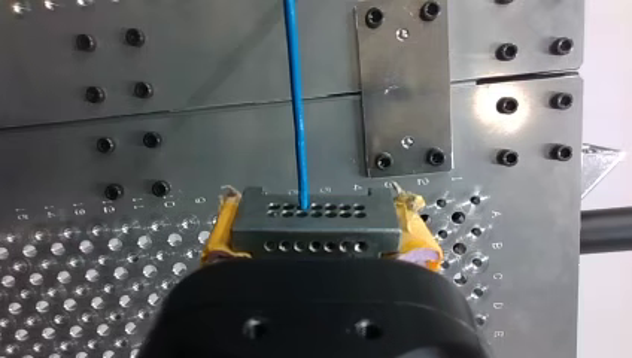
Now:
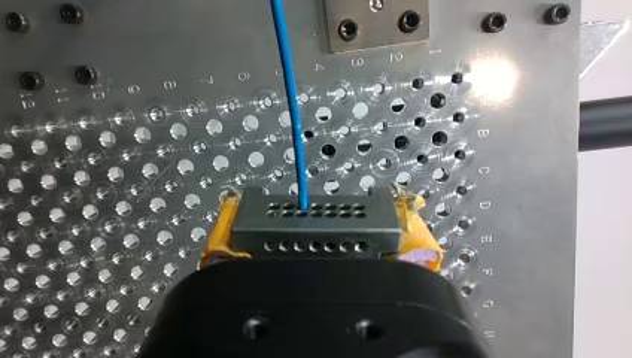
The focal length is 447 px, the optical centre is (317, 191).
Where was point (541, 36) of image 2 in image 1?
[548, 169]
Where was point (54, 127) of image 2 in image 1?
[129, 228]
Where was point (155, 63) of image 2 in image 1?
[219, 180]
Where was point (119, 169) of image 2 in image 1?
[183, 264]
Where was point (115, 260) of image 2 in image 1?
hidden
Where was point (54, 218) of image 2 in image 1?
[123, 304]
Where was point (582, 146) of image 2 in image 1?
[583, 249]
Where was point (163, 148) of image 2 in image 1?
hidden
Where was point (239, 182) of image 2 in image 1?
hidden
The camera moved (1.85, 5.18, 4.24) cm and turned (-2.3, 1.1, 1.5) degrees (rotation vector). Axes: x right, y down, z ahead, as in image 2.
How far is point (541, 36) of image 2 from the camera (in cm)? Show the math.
In image 1: (548, 169)
Lens distortion: small
With the camera's turn undone = (548, 169) rotated by (2.3, -1.1, -1.5) degrees = (537, 145)
Disparity in y = 145 - 36 = 109 px
Pixels from centre = 145 - 191 = -46 px
Depth = (focal length * move down - pixels from centre * move ahead) / disparity = (447 * 5.18 - (-46) * 4.24) / 109 = (2315.46 - (-195.04)) / 109 = 2510.5 / 109 = 23.0 cm
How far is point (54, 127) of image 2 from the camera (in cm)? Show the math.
In image 1: (129, 228)
Lens distortion: small
With the camera's turn undone = (129, 228) rotated by (2.3, -1.1, -1.5) degrees = (120, 215)
Disparity in y = 215 - 127 = 88 px
Pixels from centre = 215 - 191 = 24 px
Depth = (focal length * move down - pixels from centre * move ahead) / disparity = (447 * 5.18 - 24 * 4.24) / 88 = (2315.46 - 101.76) / 88 = 2213.7 / 88 = 25.2 cm
